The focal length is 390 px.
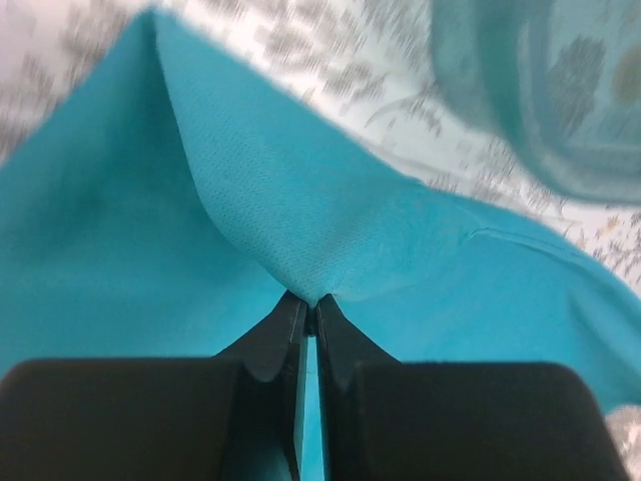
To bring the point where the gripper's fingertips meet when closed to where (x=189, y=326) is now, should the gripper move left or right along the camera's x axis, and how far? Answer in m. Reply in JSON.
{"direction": "left", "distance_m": 0.062}

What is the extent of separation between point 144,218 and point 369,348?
0.437 ft

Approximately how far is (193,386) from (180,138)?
0.16 m

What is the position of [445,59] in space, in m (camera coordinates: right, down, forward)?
(0.072, -0.100, 0.212)

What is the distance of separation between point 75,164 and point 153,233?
43 millimetres

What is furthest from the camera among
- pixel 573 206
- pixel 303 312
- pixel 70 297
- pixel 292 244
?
pixel 573 206

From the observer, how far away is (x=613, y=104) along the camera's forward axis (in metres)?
0.28

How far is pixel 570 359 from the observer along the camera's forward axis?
357mm

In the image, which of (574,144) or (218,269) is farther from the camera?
(574,144)

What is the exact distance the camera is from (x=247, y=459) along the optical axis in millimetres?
41

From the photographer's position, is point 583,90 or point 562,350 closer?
point 583,90

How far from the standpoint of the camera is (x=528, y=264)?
0.973 ft

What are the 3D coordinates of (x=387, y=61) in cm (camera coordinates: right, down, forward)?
(3.8, -9.3, 19.9)

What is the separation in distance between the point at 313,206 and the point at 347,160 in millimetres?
42

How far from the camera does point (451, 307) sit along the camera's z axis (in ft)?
0.95

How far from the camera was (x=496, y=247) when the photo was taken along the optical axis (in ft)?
0.91

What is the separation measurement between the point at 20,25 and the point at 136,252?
0.09 meters

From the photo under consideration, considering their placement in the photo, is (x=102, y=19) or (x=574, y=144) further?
(x=574, y=144)

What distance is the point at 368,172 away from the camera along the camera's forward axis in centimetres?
19.7

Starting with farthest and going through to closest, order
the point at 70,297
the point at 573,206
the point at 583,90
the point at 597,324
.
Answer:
the point at 597,324 → the point at 573,206 → the point at 583,90 → the point at 70,297

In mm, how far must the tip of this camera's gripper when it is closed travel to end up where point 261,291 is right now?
70

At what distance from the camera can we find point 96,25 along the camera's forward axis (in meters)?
0.15

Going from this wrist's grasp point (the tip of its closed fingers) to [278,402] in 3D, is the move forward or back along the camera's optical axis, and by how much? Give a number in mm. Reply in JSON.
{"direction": "back", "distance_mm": 105}

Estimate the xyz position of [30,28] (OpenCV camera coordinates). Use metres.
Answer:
(-0.100, -0.077, 0.138)

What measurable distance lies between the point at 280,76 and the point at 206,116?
1.89 inches

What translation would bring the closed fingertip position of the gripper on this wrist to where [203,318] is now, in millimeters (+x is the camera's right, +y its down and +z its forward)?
(-55, 20, 54)

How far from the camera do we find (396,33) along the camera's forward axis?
196mm
